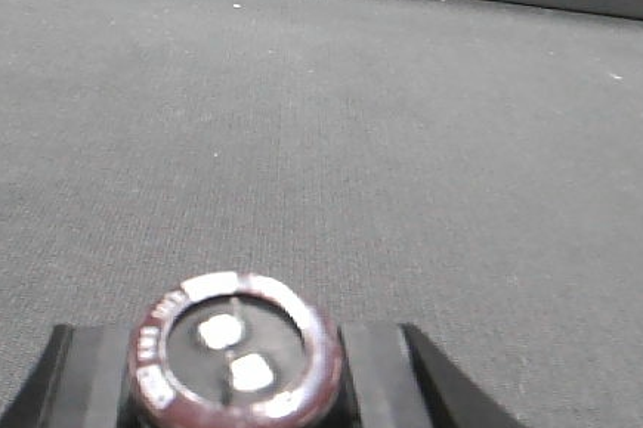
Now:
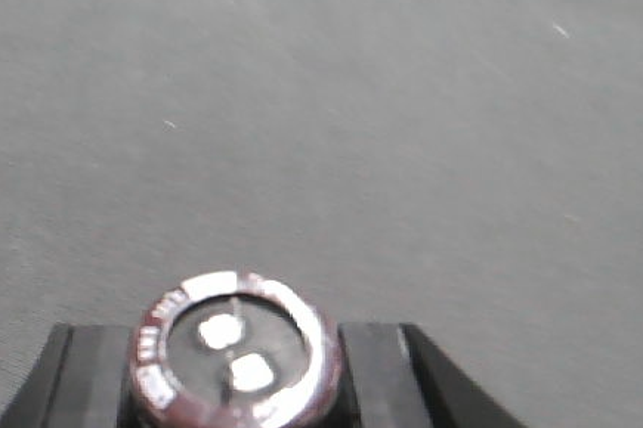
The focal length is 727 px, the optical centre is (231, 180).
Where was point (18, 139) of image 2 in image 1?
[57, 168]
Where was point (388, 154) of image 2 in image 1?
[450, 182]
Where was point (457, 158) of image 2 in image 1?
[527, 186]
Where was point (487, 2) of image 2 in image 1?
[534, 52]
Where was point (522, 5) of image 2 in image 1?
[571, 54]
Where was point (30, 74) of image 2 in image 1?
[69, 113]
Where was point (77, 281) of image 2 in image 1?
[120, 299]
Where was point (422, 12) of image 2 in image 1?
[468, 61]
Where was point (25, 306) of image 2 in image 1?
[63, 322]
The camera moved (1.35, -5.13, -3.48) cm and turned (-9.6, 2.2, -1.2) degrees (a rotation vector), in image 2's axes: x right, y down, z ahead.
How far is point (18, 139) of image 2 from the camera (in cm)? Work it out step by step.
Match in image 1: (57, 168)
Lens distortion: small
Corrected for the turn = (57, 168) rotated by (9.6, -2.2, 1.2) degrees = (25, 40)
Parallax in y = 40 - 139 = -99 px
Pixels from centre = 40 - 180 = -140 px
Depth = (focal length × move down - pixels from centre × move ahead) / parallax = (727 × (-5.13) - (-140) × (-3.48)) / (-99) = (-3729.51 - 487.2) / (-99) = -4216.71 / (-99) = 42.6 cm
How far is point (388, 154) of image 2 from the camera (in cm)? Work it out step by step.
Match in image 1: (450, 182)
Lens distortion: small
Corrected for the turn = (450, 182) rotated by (9.6, -2.2, 1.2) degrees = (424, 64)
Parallax in y = 64 - 154 = -90 px
Pixels from centre = 64 - 180 = -116 px
Depth = (focal length × move down - pixels from centre × move ahead) / parallax = (727 × (-5.13) - (-116) × (-3.48)) / (-90) = (-3729.51 - 403.68) / (-90) = -4133.19 / (-90) = 45.9 cm
